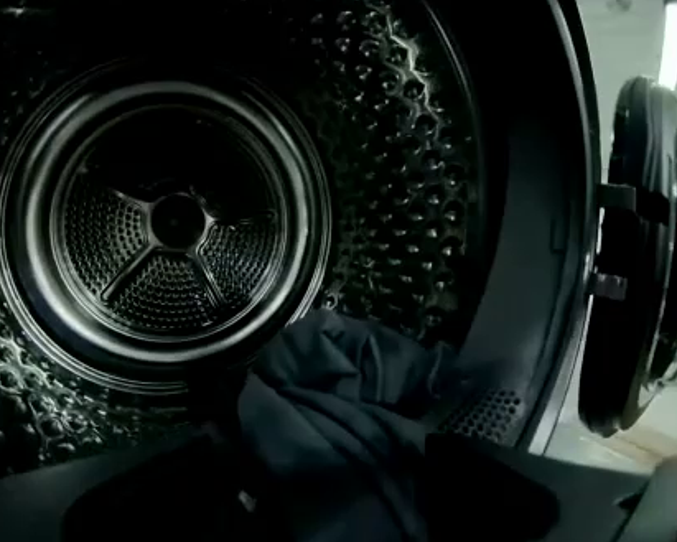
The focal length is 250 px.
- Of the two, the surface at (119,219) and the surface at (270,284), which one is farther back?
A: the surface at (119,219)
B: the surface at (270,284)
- B
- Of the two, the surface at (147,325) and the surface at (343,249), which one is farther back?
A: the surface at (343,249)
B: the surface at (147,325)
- A
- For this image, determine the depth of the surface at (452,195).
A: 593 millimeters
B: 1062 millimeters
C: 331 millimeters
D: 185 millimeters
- C
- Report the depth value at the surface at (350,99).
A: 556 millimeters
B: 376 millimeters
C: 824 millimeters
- B
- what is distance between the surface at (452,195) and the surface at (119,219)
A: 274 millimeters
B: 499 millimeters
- B
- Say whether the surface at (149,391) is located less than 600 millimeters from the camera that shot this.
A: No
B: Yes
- B
